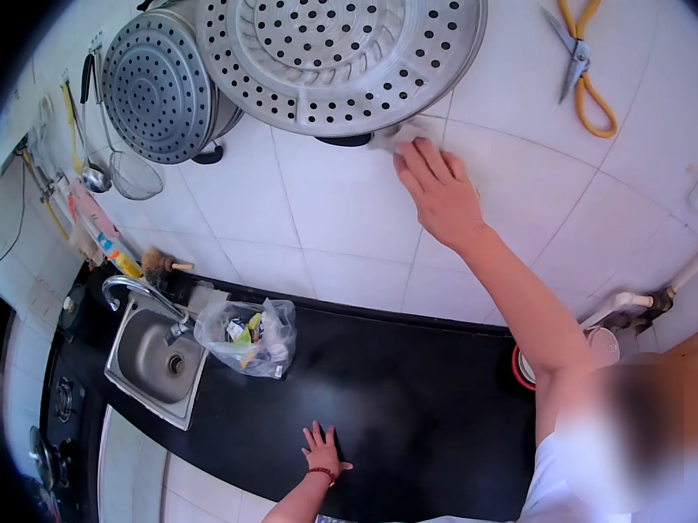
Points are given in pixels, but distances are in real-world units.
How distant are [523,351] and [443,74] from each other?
320mm

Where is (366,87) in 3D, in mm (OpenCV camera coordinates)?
(11, -146, 191)

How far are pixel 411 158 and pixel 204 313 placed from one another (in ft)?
2.217

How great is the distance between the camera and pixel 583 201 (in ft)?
1.489

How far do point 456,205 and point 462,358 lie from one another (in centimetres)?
57.9

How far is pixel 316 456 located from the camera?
501mm

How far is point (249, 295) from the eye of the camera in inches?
33.54

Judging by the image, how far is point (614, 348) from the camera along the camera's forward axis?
0.426 metres

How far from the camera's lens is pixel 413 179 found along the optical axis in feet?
1.045

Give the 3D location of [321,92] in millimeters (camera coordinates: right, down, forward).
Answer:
(-29, -150, 203)

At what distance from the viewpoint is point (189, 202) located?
1.854 feet

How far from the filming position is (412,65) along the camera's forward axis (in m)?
0.164

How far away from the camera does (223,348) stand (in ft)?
2.072

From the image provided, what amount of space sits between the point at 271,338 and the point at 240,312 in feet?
0.527

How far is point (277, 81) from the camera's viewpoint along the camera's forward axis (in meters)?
0.200

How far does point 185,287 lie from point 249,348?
0.388 metres

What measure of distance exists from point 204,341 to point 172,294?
0.275m

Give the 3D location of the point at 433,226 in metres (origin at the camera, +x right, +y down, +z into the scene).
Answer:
(0.107, -0.046, 0.332)
